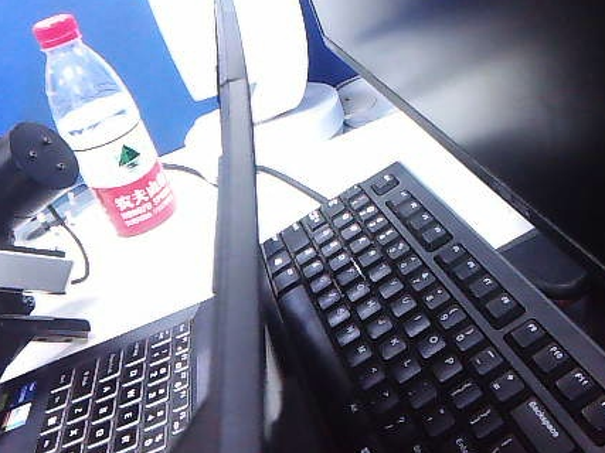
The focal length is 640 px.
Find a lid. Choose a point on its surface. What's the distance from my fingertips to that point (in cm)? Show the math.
Where the fingertips would meet: pixel (256, 390), depth ≈ 9.6 cm
Lid: pixel (58, 29), depth ≈ 49.0 cm
Ahead = object depth − fingertip depth = 49.0 − 9.6 = 39.4 cm
Right of the fingertips ≈ -18.7 cm
Down from the fingertips ≈ -12.1 cm
Distance = √(ahead² + right² + down²) = √(39.4² + (-18.7)² + (-12.1)²) = 45.3 cm
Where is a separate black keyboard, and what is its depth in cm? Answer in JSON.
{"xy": [445, 371], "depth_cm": 32.8}
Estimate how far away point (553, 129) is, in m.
0.206
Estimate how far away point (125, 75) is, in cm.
83.7
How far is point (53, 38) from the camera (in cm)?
49.0
